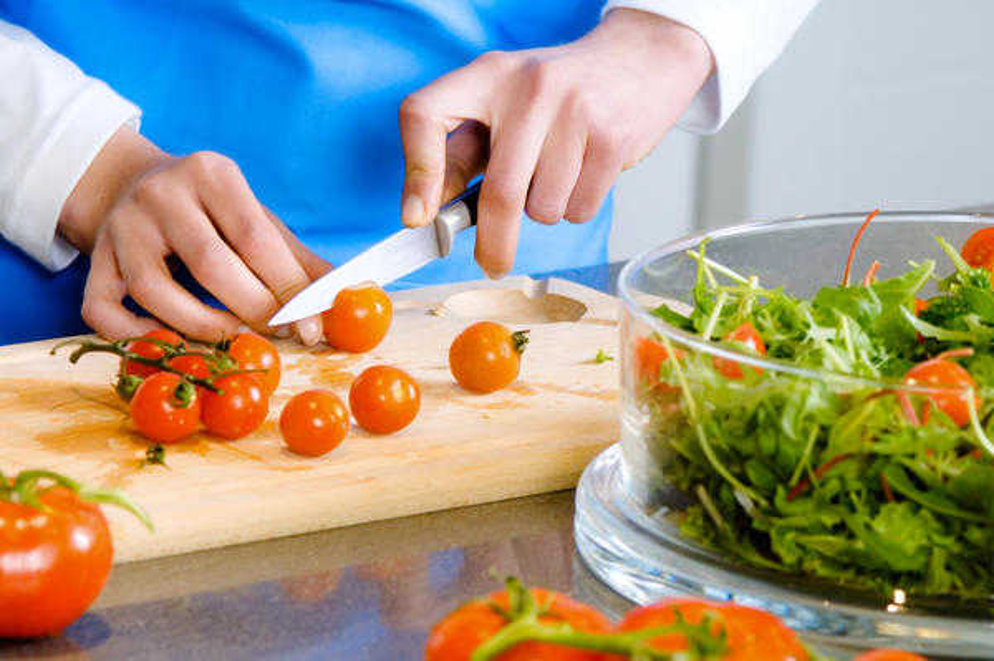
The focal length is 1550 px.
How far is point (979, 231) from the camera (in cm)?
51.8
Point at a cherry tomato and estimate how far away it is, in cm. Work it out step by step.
Location: (486, 357)
Endpoints: (453, 371), (527, 338)
Span in the image = √((527 − 453)² + (371 − 338)²) = 81 px
Real span ≈ 3.0 cm
Depth = focal length × real span ÷ span in the image = 1550 × 3.0 ÷ 81 = 57.4 cm
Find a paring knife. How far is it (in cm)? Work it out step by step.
Location: (388, 257)
Endpoints: (270, 325), (479, 196)
Span in the image = √((479 − 270)² + (325 − 196)²) = 246 px
Real span ≈ 10.0 cm
Depth = focal length × real span ÷ span in the image = 1550 × 10.0 ÷ 246 = 63.0 cm
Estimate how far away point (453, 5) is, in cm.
69.7
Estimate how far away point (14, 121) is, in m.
0.638
